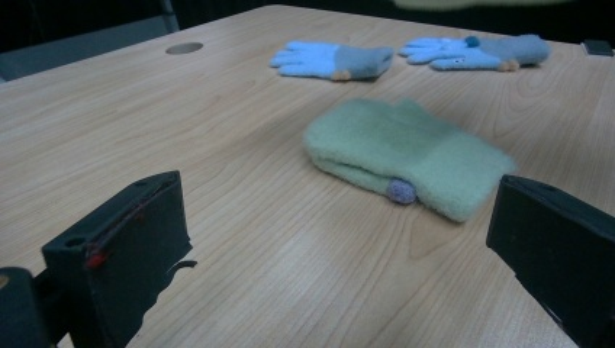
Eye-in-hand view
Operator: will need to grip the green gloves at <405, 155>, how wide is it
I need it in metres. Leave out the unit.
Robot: 0.107
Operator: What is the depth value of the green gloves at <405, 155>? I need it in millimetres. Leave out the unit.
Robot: 178
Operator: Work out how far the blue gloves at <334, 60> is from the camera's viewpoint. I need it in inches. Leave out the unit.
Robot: 12.8
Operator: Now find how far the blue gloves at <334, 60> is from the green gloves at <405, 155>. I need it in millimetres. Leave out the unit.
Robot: 183
